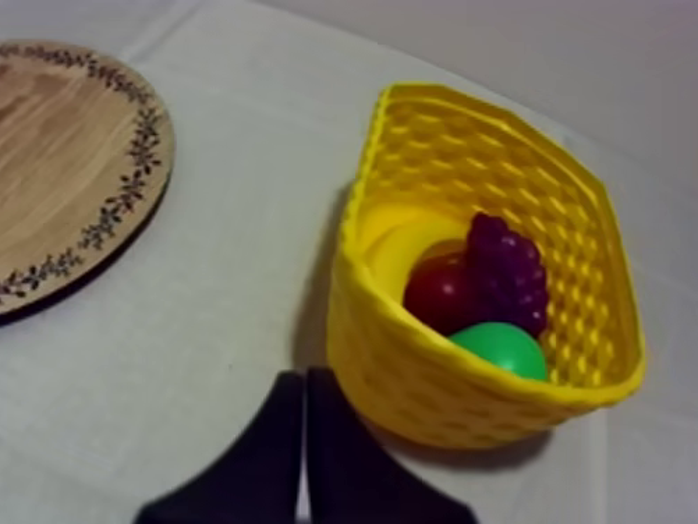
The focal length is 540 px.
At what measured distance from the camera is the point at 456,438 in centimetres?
26.9

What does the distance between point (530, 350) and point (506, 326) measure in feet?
0.066

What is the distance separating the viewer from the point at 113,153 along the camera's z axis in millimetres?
349

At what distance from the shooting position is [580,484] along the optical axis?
305 millimetres

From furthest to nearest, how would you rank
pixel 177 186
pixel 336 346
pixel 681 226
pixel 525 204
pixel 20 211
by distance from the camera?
1. pixel 681 226
2. pixel 525 204
3. pixel 177 186
4. pixel 20 211
5. pixel 336 346

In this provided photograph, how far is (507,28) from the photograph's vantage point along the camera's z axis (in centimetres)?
55.6

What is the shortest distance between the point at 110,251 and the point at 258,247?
0.096 meters

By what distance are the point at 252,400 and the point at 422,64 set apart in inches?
17.58

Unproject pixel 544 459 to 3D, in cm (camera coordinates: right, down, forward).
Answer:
(12.4, 12.4, 31.1)

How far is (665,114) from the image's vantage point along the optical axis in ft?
1.895

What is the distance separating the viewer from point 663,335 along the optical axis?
0.426m

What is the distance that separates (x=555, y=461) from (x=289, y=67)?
41.1cm

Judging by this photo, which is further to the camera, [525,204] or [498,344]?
[525,204]

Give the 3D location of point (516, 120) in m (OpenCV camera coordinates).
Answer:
(0.117, -0.099, 0.357)

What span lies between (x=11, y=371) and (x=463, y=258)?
29.6cm

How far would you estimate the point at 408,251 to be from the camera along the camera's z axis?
0.385 m

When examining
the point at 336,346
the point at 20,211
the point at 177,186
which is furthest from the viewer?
the point at 177,186

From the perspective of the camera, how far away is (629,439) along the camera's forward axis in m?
0.341

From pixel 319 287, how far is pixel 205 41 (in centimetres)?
29.9

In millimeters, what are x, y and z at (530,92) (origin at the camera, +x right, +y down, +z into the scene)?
(217, -201, 599)

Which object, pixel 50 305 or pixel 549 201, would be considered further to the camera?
pixel 549 201

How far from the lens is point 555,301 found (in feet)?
1.156

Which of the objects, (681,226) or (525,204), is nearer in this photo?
(525,204)
